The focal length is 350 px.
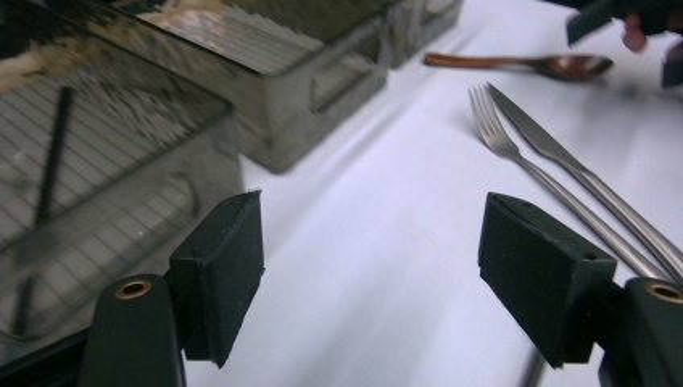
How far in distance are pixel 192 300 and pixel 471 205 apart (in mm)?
204

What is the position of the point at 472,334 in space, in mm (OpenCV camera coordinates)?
(68, 73, 181)

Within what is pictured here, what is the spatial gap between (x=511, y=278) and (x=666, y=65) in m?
0.246

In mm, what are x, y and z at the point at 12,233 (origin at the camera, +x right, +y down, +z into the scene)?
(-191, 23, 201)

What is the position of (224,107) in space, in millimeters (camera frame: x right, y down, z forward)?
(-56, -42, 168)

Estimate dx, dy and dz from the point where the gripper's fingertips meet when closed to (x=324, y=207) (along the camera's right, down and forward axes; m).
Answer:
(-0.021, 0.001, 0.116)

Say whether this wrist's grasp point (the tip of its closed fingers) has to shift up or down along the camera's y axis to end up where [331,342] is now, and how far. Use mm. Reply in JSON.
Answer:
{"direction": "down", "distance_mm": 67}

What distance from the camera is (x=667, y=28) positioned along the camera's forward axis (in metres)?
0.283

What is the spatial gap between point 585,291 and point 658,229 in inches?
9.03

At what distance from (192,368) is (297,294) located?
2.37 inches

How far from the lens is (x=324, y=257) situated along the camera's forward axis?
0.675 ft

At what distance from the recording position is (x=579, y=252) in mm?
68

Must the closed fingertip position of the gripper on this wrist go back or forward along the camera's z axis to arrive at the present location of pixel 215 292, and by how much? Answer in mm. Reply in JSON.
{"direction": "back", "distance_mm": 44}

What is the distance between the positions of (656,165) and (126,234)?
0.380 metres

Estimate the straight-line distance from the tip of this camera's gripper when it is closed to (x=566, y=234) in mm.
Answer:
55

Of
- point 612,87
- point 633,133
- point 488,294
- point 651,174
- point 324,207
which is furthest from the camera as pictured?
point 612,87

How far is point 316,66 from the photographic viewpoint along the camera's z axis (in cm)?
20.9

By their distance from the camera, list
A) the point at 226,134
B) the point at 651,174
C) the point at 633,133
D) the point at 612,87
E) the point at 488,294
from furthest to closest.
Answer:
the point at 612,87 → the point at 633,133 → the point at 651,174 → the point at 488,294 → the point at 226,134

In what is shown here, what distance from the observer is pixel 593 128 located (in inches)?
11.72

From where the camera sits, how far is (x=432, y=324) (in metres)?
0.183

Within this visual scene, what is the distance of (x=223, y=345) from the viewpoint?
73 mm

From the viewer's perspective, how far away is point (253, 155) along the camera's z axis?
244 millimetres

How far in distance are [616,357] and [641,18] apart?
339 mm

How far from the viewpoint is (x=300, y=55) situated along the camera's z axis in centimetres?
35.2

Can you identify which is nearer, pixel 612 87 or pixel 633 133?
pixel 633 133

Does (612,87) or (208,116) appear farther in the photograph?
(612,87)
